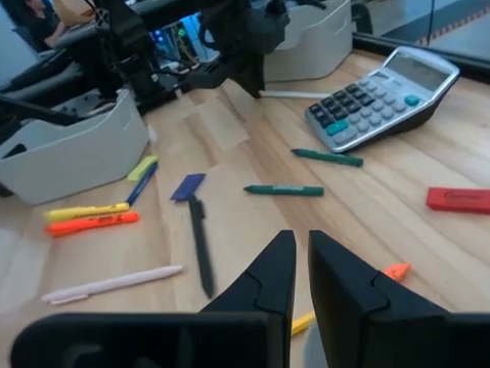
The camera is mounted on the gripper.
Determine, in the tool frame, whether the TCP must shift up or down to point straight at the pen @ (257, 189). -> Down
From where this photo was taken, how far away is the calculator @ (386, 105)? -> 0.358 m
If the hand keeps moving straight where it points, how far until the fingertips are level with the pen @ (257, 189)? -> 0.223 m
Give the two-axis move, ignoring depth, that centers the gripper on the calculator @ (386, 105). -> Right: 0.110 m, then up: 0.013 m
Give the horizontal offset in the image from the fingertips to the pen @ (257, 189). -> Left: 0.029 m
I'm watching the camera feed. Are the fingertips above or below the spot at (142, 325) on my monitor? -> Above
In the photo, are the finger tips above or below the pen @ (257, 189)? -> Below
